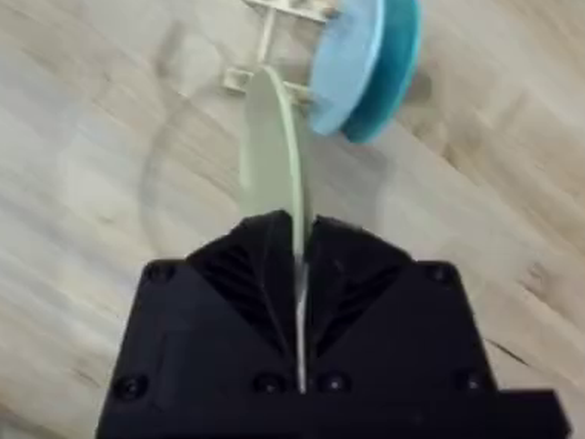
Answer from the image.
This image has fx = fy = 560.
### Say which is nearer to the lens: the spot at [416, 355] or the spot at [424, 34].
The spot at [416, 355]

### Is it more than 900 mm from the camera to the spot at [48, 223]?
No

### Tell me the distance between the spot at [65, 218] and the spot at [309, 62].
236 mm

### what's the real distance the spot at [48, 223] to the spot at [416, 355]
400 mm

